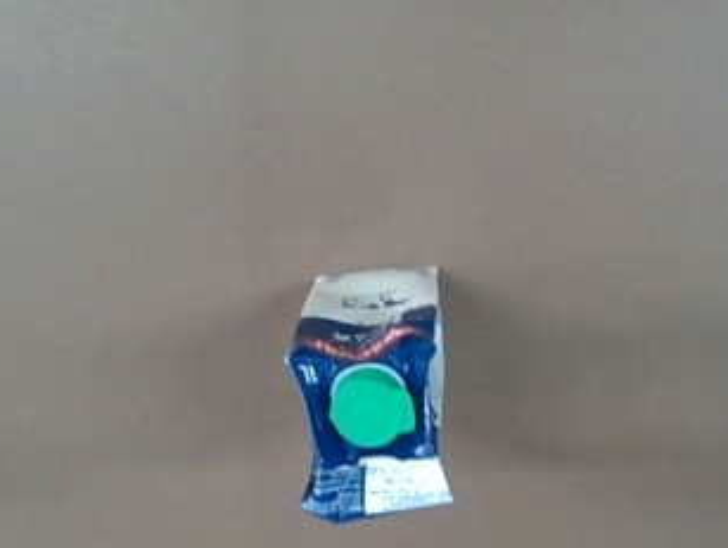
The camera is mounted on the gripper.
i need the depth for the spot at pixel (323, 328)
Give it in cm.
43.7 cm
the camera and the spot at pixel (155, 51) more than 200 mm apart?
Yes
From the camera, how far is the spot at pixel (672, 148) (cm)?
54.0 cm
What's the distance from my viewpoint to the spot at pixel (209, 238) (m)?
0.563 m
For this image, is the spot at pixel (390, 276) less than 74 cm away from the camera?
Yes
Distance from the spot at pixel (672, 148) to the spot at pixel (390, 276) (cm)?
18.1 cm
